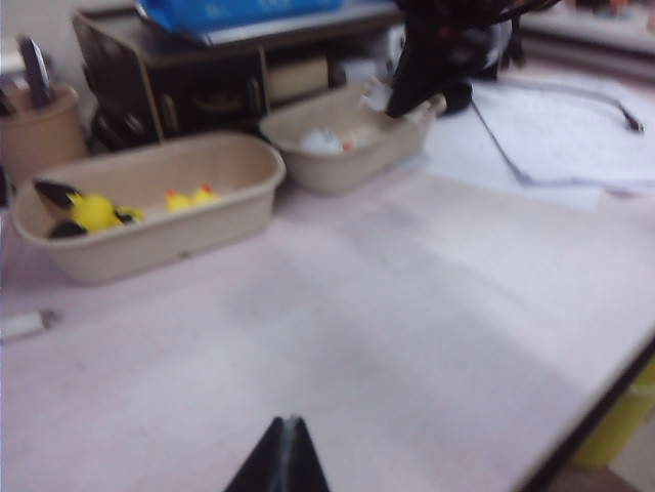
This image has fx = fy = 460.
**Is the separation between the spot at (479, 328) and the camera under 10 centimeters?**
no

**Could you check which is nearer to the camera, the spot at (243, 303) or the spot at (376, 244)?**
Of the spot at (243, 303) and the spot at (376, 244), the lower depth value goes to the spot at (243, 303).

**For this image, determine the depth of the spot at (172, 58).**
The distance between the lens and the spot at (172, 58) is 36.9 centimeters.

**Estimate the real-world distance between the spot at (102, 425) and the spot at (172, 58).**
Straight-line distance, the spot at (102, 425) to the spot at (172, 58): 27.3 centimeters.

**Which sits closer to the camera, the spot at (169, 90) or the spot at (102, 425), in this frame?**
The spot at (169, 90) and the spot at (102, 425) differ in depth, and the closer of them is the spot at (102, 425).

